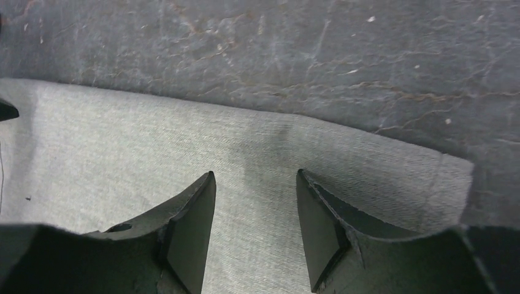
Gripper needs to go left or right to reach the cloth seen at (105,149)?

Left

